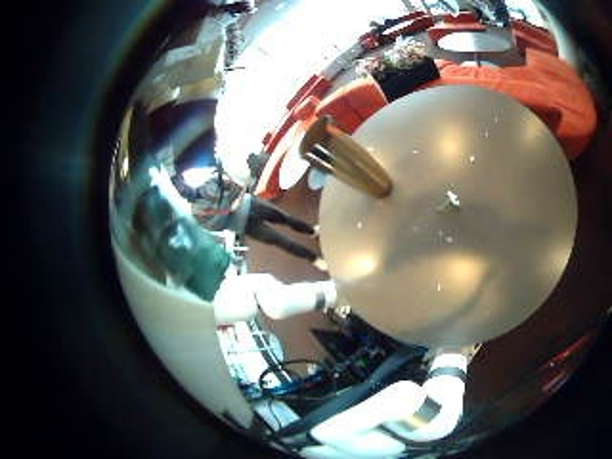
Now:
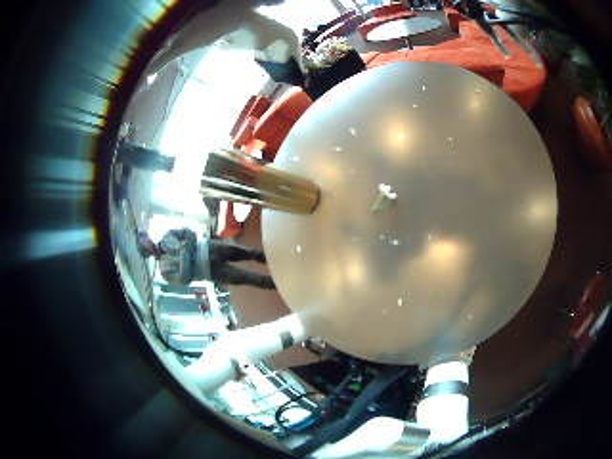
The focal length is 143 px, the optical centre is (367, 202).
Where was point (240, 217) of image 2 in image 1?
[284, 184]
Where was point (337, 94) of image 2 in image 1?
[420, 102]
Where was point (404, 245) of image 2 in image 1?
[452, 245]
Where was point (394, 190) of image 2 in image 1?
[458, 199]
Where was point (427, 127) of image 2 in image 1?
[494, 155]
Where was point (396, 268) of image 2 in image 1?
[444, 260]
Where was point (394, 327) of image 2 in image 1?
[425, 310]
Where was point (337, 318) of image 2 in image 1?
[376, 291]
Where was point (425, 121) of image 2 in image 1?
[493, 150]
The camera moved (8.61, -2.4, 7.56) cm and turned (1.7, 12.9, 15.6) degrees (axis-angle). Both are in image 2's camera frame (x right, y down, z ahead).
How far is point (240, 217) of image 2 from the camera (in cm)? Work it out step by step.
In image 1: (284, 184)
Lens distortion: too large to triangulate
Depth by eye ≈ 129.5 cm
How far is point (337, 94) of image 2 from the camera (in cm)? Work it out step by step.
In image 1: (420, 102)
Lens distortion: too large to triangulate
Depth by eye ≈ 45.1 cm
